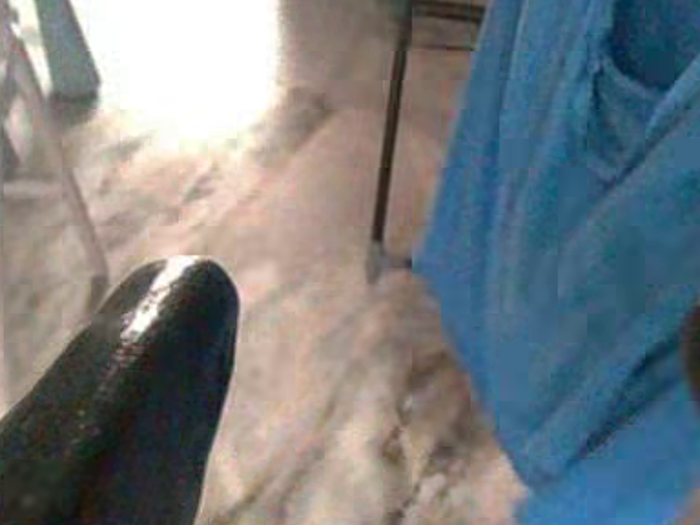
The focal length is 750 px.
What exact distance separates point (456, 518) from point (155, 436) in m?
0.81

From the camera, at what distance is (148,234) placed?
3.387 ft

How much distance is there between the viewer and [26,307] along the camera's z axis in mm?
925

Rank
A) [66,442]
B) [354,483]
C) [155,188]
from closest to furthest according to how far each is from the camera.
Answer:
[66,442], [354,483], [155,188]

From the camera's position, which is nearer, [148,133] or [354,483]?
[354,483]

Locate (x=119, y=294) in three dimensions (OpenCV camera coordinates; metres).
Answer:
(-0.026, 0.004, 0.089)

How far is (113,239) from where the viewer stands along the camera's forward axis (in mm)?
1013

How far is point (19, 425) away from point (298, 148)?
116.3 centimetres

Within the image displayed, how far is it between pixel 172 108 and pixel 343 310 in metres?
0.48

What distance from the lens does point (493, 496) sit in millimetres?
847

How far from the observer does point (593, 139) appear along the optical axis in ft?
1.52

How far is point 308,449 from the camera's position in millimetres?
852

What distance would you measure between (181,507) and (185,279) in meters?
0.03

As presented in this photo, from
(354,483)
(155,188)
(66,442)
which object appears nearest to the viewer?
(66,442)

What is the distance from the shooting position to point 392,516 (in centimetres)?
81.2

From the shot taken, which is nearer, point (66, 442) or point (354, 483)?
point (66, 442)

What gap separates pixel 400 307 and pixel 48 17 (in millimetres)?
650

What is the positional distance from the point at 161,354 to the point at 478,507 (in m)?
0.82

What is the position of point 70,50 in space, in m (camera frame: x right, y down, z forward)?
(-0.414, -0.317, 1.142)

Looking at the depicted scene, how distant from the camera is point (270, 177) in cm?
115.1

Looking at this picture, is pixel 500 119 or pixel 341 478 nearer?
pixel 500 119

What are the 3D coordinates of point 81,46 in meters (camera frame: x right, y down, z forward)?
(-0.401, -0.324, 1.148)

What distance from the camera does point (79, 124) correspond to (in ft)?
3.79
